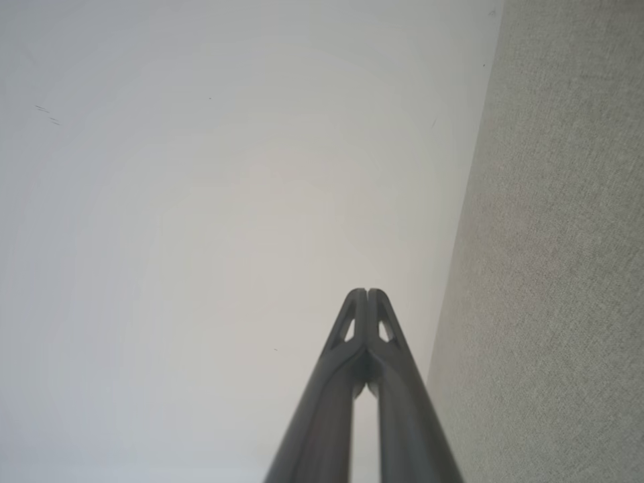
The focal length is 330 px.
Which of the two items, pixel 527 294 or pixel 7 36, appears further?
pixel 7 36

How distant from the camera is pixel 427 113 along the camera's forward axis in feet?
1.560

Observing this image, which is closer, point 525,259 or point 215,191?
point 525,259

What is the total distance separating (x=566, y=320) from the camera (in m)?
0.179

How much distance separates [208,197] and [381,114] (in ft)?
0.957

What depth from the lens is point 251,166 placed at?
516 millimetres

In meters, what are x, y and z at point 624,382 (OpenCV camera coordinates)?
(0.143, 0.067, 0.137)

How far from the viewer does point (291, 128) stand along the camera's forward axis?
0.492m

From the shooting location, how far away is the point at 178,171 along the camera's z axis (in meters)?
0.515

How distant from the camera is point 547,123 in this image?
202 millimetres

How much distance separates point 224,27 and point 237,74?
2.26 inches

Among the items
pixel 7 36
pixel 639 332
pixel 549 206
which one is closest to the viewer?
pixel 639 332

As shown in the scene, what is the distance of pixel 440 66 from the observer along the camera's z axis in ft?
1.478

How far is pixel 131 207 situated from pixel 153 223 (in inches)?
1.47

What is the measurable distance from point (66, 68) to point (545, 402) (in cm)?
63.7

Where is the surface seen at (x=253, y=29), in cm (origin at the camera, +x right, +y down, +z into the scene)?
(-9.1, -28.2, 44.6)

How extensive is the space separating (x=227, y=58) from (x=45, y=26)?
0.736 feet

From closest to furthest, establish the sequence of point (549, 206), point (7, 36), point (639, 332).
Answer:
point (639, 332), point (549, 206), point (7, 36)

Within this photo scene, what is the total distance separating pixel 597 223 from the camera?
0.505ft

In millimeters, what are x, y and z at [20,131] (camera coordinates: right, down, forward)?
(-419, -154, 492)

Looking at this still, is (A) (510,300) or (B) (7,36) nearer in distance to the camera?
(A) (510,300)

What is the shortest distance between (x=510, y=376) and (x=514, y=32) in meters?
0.285

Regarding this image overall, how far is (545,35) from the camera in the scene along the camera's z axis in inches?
8.16
